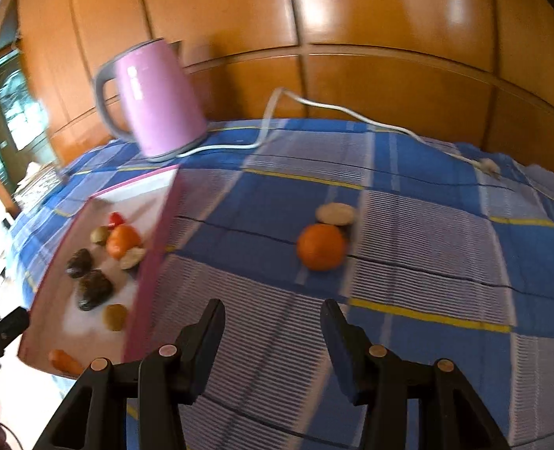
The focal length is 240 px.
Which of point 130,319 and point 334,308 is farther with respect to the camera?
point 130,319

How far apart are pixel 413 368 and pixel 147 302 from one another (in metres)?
0.20

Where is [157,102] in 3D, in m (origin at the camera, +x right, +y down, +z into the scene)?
(-0.214, -0.227, 0.360)

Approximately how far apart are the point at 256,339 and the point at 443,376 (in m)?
0.14

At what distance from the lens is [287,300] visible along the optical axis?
18.9 centimetres

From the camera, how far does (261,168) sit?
34.2 cm

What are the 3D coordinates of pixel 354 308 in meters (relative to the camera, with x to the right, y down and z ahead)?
(0.061, 0.065, 0.176)

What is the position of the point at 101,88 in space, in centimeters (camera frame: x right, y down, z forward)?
(-33.7, -27.3, 32.1)

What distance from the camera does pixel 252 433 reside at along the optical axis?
111 mm

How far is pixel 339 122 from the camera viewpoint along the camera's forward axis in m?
0.42

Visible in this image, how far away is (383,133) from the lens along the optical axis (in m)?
0.36

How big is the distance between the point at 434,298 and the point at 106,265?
35.1 centimetres

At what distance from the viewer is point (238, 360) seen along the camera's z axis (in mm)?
152

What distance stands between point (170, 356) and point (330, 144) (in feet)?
1.25

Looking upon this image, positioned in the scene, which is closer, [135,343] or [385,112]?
[135,343]

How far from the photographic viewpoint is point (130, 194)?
34.3cm

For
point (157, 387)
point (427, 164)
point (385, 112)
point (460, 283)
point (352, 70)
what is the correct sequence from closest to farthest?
point (157, 387)
point (460, 283)
point (427, 164)
point (352, 70)
point (385, 112)

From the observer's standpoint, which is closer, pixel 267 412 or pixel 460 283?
pixel 267 412

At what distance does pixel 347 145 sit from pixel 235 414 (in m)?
0.38

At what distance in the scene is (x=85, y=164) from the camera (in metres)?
0.64

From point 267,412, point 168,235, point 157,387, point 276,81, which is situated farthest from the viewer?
point 276,81

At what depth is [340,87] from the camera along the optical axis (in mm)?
415

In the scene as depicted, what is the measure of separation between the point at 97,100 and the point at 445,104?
0.68m
